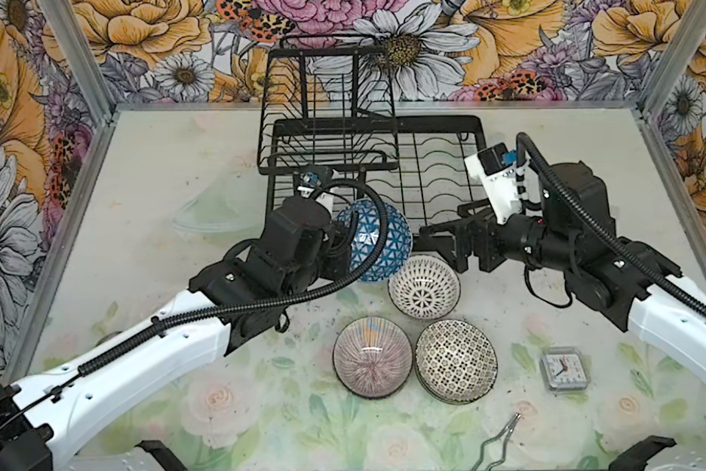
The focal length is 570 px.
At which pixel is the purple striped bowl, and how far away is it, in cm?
(372, 357), 86.7 cm
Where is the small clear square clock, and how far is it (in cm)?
(564, 370), 85.8 cm
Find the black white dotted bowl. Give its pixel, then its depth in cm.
(456, 362), 85.8 cm
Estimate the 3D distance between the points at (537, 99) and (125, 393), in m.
1.054
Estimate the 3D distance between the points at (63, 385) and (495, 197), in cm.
48.6
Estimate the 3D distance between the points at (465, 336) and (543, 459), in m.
0.192
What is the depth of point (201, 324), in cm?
53.3
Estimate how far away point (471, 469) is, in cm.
79.1
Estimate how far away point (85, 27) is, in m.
1.118
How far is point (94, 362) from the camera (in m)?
0.471
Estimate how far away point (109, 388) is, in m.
0.463
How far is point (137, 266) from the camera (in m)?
1.002
